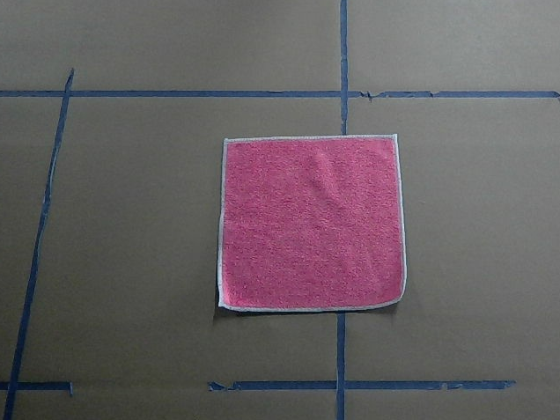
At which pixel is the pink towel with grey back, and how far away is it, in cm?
(306, 223), 82.5 cm
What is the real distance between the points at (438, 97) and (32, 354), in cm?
63.4
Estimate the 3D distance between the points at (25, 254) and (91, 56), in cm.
30.0
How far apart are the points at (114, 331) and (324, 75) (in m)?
0.447
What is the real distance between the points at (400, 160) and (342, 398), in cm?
32.2
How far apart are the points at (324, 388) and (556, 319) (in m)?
0.308
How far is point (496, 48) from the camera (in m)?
0.926
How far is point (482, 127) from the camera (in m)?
0.883
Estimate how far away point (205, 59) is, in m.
0.919
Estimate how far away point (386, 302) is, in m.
0.787
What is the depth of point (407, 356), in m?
0.766
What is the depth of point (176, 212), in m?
0.828
